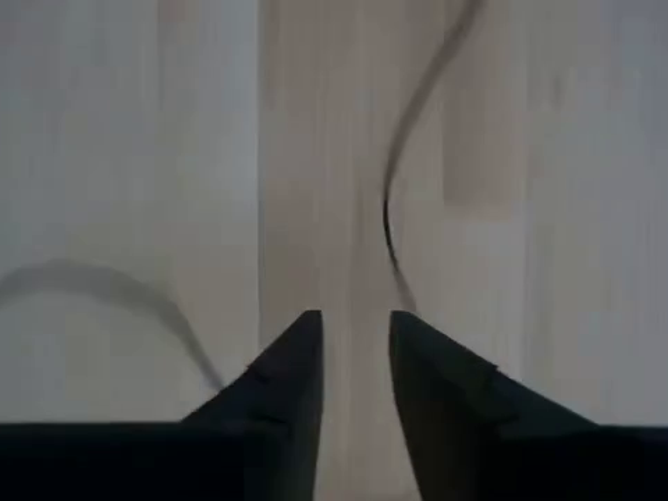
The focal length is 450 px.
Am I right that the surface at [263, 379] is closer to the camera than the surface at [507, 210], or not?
yes
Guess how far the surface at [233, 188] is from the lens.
The distance from the camera to the surface at [233, 188] is 0.20 m.
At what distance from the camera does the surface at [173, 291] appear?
The surface at [173, 291] is at a depth of 0.20 m.
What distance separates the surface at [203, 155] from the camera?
The camera sees the surface at [203, 155] at a depth of 0.20 m.
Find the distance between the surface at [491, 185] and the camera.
The z-distance from the camera to the surface at [491, 185] is 0.22 m.
